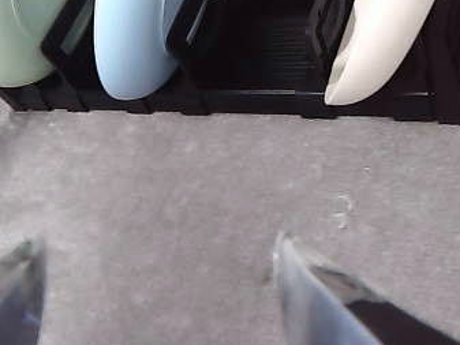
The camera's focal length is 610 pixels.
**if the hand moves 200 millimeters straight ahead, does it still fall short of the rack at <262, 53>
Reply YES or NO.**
YES.

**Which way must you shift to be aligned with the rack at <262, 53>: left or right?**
right

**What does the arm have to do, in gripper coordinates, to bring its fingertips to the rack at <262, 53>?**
76 millimeters right, 40 millimeters down, 339 millimeters forward.

